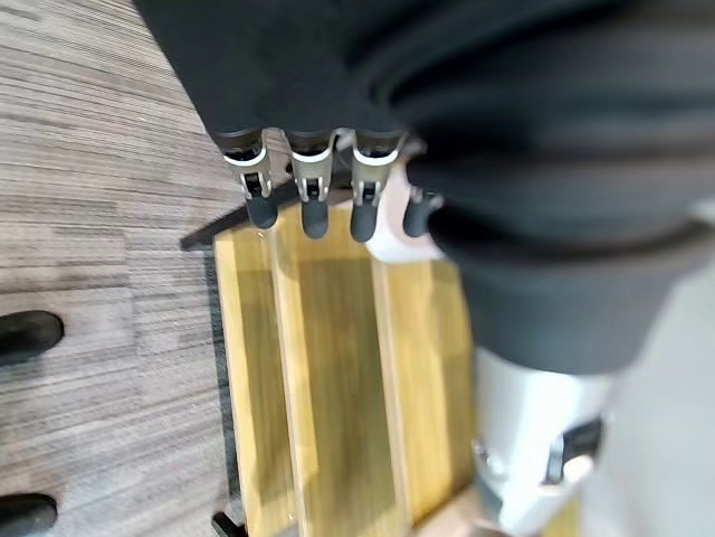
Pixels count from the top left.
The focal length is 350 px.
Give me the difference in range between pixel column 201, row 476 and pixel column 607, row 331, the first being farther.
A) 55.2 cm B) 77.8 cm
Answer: A) 55.2 cm
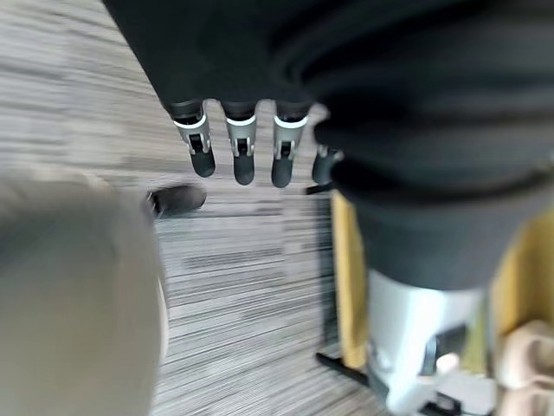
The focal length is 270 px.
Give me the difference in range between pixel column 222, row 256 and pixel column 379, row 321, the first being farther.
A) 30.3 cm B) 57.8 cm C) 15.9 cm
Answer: B) 57.8 cm
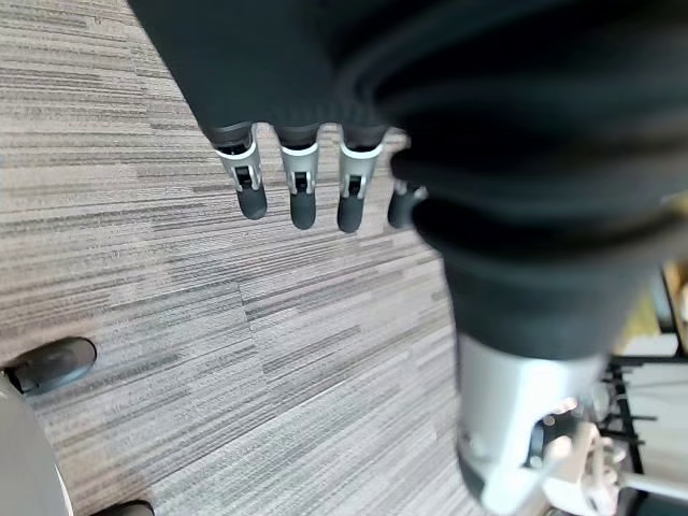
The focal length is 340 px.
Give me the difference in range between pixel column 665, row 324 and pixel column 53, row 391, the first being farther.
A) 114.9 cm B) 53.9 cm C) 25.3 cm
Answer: B) 53.9 cm
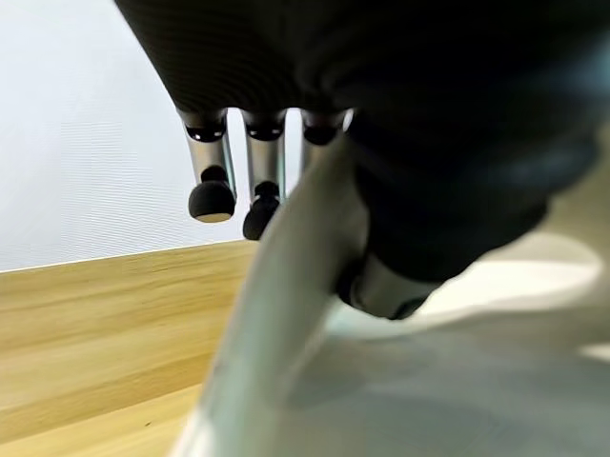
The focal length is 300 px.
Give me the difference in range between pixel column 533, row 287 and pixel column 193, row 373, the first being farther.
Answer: 2.0 cm
